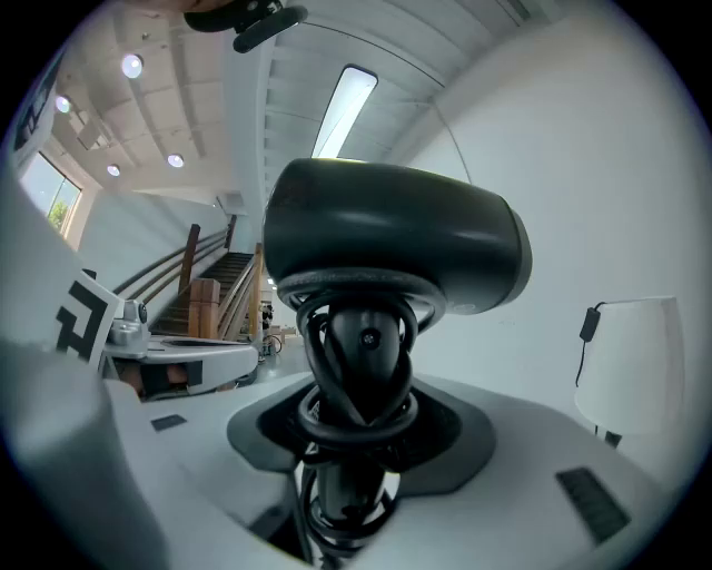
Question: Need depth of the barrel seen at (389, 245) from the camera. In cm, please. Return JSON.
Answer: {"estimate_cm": 7.1}

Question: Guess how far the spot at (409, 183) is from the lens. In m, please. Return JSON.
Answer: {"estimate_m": 0.072}

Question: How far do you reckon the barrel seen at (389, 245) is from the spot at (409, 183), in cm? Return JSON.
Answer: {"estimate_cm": 3.4}

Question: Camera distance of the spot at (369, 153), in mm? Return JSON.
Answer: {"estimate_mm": 1342}

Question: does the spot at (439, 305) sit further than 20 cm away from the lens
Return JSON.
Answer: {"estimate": false}

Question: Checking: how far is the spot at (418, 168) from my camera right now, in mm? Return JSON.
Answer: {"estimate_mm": 922}

